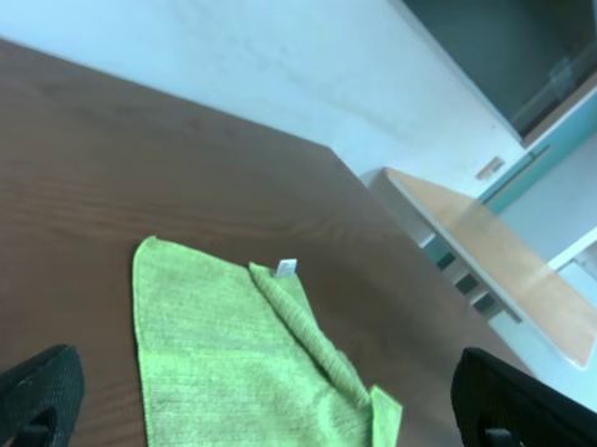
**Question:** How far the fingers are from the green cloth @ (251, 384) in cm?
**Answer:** 27.9

